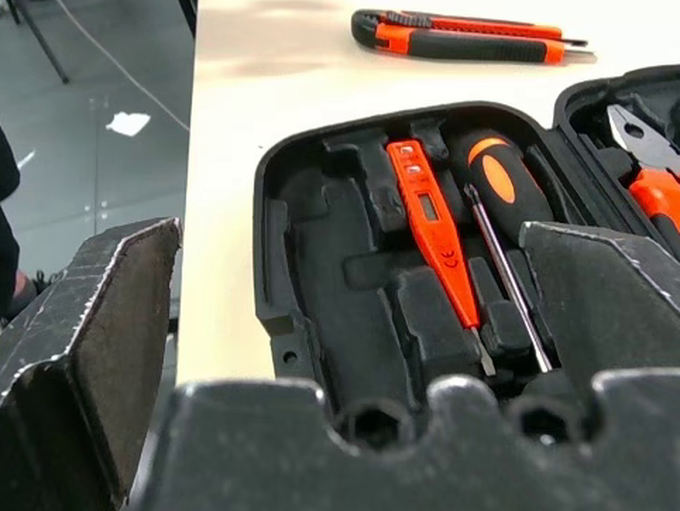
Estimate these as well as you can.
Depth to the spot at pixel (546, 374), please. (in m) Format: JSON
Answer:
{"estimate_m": 0.200}
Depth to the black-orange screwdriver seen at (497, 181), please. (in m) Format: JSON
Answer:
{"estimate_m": 0.257}
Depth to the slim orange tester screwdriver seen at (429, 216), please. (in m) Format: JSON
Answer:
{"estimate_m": 0.249}
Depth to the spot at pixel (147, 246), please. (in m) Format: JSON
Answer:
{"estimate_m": 0.083}
